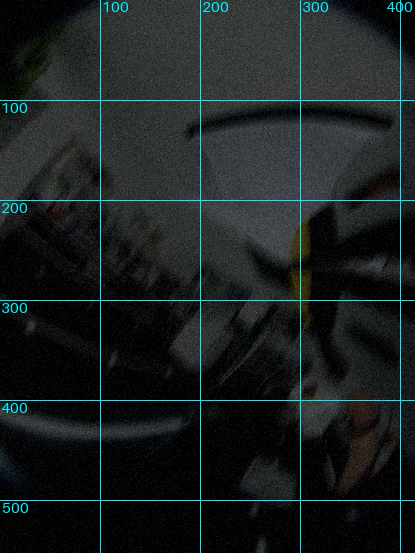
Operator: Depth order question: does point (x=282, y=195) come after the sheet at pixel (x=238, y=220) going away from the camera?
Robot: yep
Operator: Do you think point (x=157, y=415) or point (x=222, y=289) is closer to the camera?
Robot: point (x=157, y=415)
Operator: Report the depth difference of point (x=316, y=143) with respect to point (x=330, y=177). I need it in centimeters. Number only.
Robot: -2.3
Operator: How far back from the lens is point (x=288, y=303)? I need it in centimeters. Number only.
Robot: 61.8
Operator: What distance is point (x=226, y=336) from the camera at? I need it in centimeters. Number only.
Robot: 465.2
